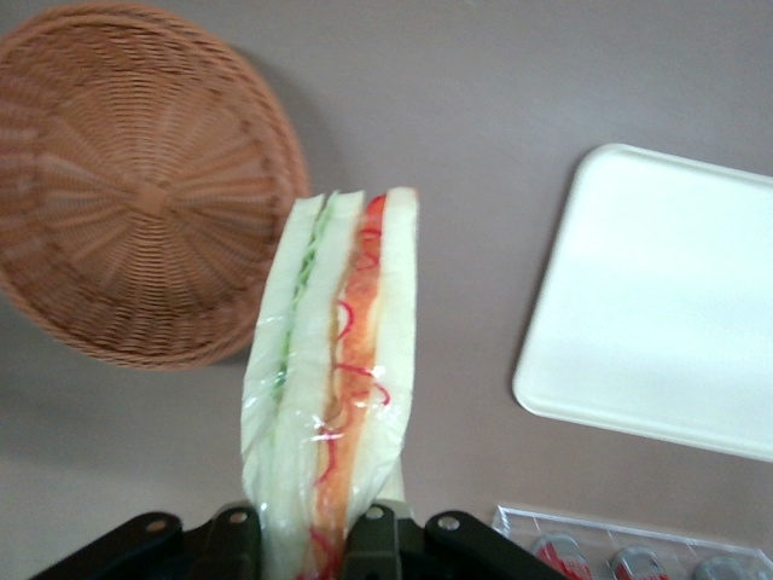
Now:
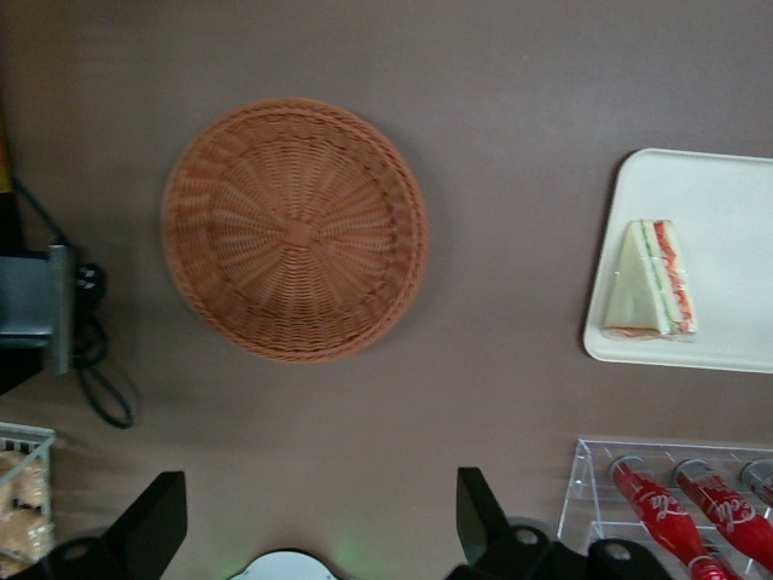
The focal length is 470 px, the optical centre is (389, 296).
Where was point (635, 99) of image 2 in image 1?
[609, 78]
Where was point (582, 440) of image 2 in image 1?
[502, 508]
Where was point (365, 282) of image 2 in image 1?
[234, 274]
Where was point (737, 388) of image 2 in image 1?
[701, 467]
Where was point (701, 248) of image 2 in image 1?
[674, 284]
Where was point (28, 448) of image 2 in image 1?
out of view
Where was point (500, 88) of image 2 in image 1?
[433, 40]
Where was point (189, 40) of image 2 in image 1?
out of view
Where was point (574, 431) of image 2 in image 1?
[493, 496]
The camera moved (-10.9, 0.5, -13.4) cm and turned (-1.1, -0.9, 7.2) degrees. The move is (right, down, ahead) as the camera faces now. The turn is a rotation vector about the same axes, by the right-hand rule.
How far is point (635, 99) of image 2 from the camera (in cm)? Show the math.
Match in image 1: (609, 78)
Lens distortion: small
Corrected for the turn = (609, 78) rotated by (1.1, 0.9, -7.2) degrees = (590, 38)
Shift in y = 38 - 99 = -61 px
Pixels from centre = 38 - 296 = -258 px
Depth = (focal length * move down - pixels from centre * move ahead) / shift = (470 * 0.5 - (-258) * (-13.4)) / (-61) = (235 - 3457.2) / (-61) = -3222.2 / (-61) = 52.8 cm
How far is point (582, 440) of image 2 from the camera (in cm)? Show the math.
Match in image 1: (502, 508)
Lens distortion: small
Corrected for the turn = (502, 508) rotated by (1.1, 0.9, -7.2) degrees = (534, 482)
Shift in x = 534 - 582 = -48 px
Pixels from centre = 534 - 389 = 145 px
Depth = (focal length * move right - pixels from centre * move ahead) / shift = (470 * (-10.9) - 145 * (-13.4)) / (-48) = (-5123 - (-1943)) / (-48) = -3180 / (-48) = 66.2 cm
